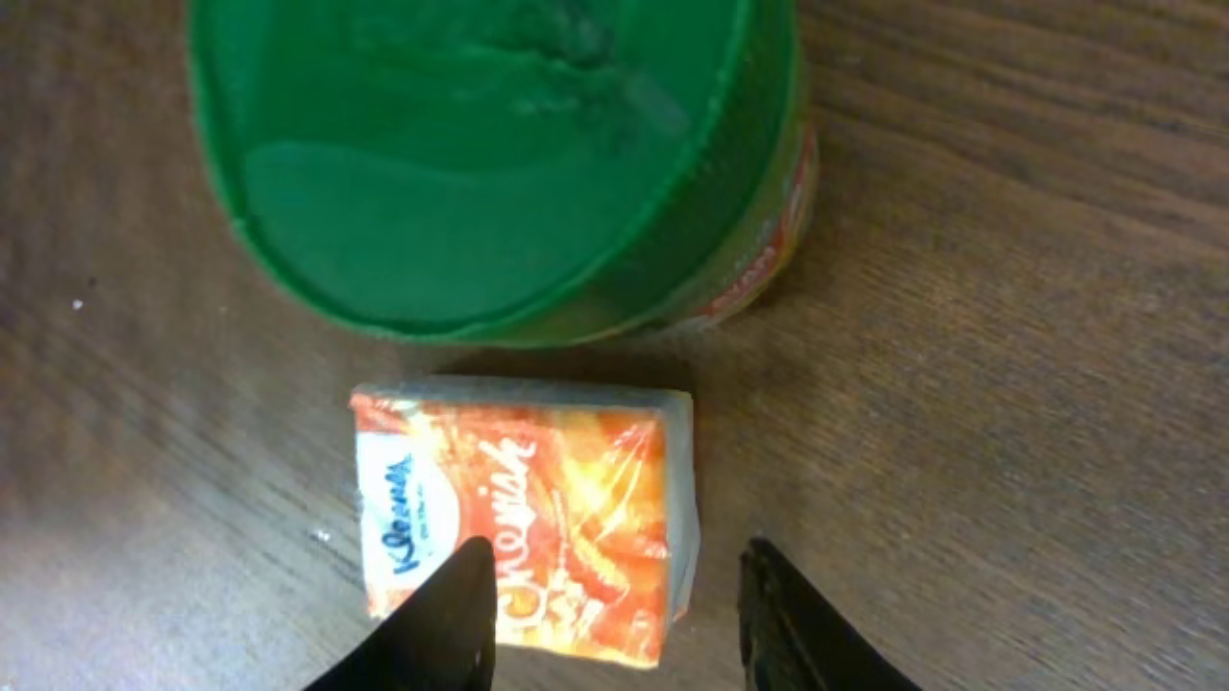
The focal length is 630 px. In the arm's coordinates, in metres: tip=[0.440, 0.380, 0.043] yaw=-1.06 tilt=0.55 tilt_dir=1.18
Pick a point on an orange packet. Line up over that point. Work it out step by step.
Orange packet: at (540, 467)
Spot straight below the gripper: (649, 532)
Offset right in the image ≈ -0.021 m
Offset up in the image ≈ 0.011 m
Image right, in the arm's axes = (cos(yaw), sin(yaw)) = (cos(-1.06), sin(-1.06)) = (0.489, -0.872)
Image up, in the arm's axes = (-sin(yaw), cos(yaw)) = (0.872, 0.489)
Move = offset right × image right + offset up × image up = -0.021 × (0.489, -0.872) + 0.011 × (0.872, 0.489) = (-0.001, 0.024) m
New position = tip + move = (0.440, 0.380) + (-0.001, 0.024) = (0.439, 0.404) m
Distance to move = √((-0.001)² + 0.024²) = 0.024 m
Lined up before the move (within 0.02 m)? 0.024 ≥ 0.02, so no
